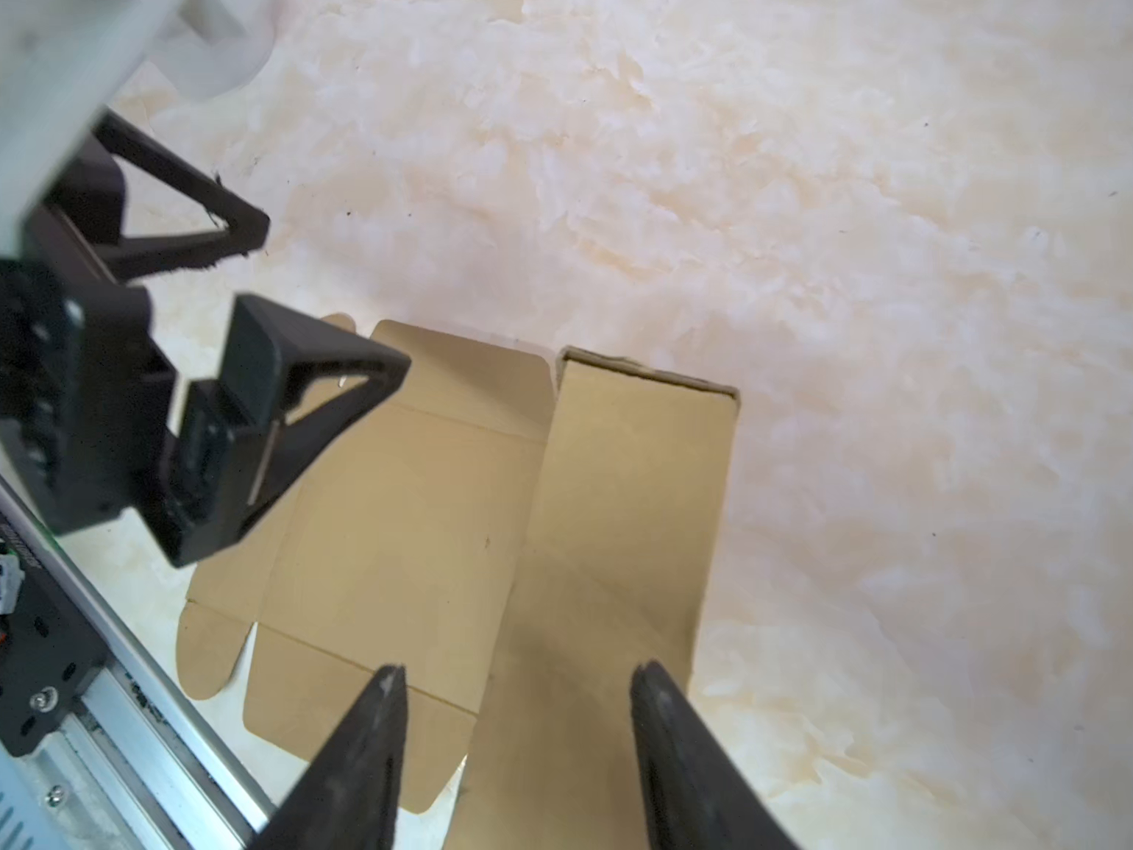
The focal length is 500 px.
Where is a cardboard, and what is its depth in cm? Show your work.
Position in the image: (620, 535)
Opposite edges: (509, 598), (694, 644)
Apparent size = sqrt((694 - 509)^2 + (644 - 598)^2) = 191 px
True size ≈ 4.9 cm
Depth = focal length * true size / apparent size = 500 * 4.9 / 191 = 12.8 cm
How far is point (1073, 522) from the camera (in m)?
0.245
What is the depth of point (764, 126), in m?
0.323
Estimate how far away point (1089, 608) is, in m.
0.235
